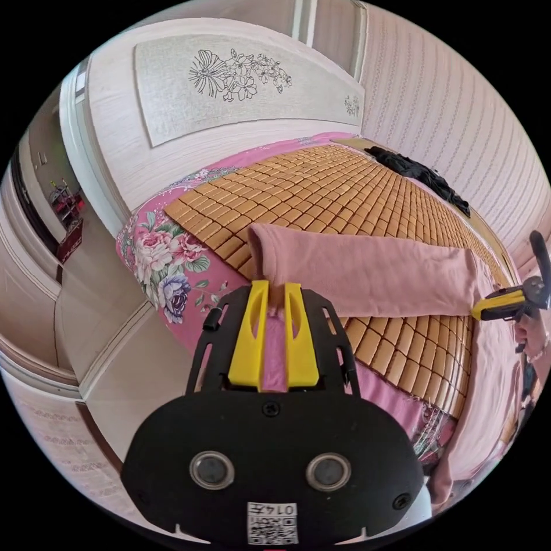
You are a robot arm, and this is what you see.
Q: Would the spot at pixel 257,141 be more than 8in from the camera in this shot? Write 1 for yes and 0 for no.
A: 1
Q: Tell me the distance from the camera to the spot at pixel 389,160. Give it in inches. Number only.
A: 23.7
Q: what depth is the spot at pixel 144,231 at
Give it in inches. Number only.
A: 10.1
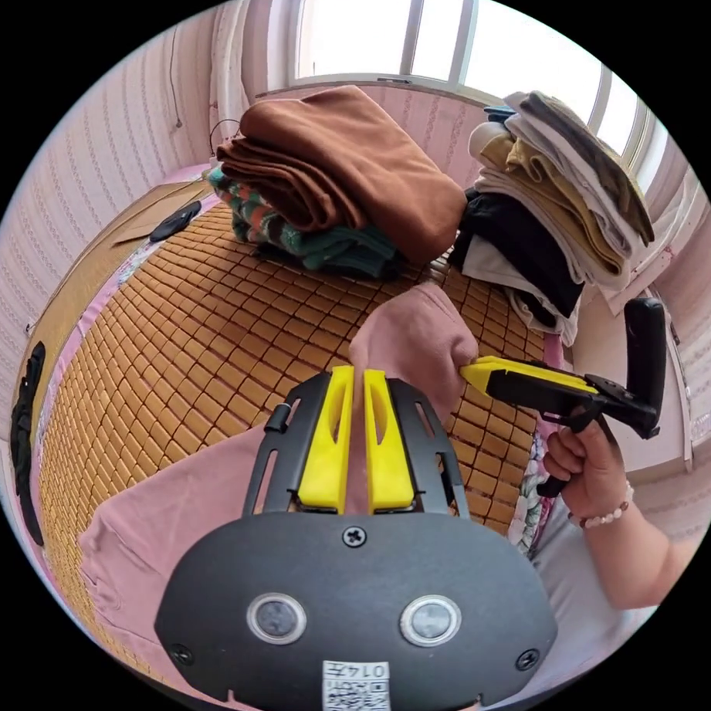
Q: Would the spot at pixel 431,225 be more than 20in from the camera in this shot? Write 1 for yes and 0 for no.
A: 0
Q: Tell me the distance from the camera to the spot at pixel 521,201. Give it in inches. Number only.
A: 8.7
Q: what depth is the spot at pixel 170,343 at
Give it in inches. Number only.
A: 10.4
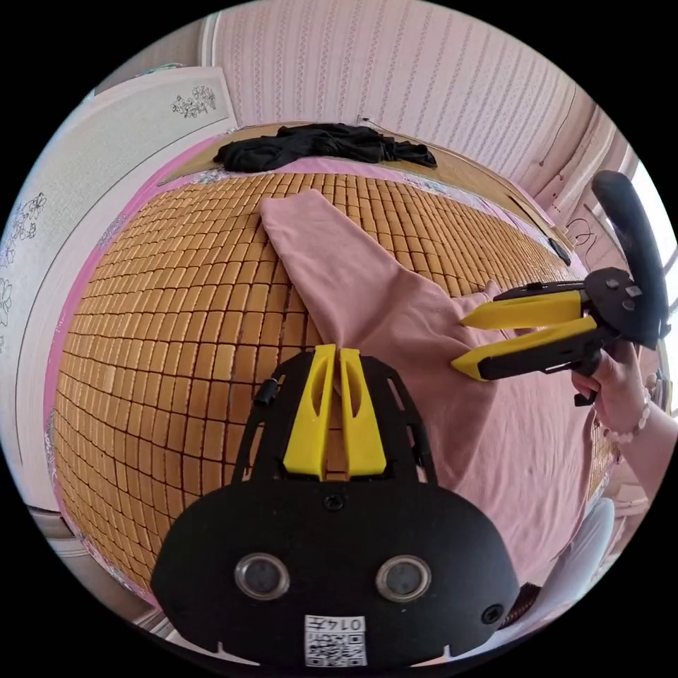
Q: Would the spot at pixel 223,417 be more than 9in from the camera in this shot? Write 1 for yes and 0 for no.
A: 0
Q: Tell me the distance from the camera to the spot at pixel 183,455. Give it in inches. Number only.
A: 5.9
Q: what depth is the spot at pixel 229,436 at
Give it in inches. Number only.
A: 6.5
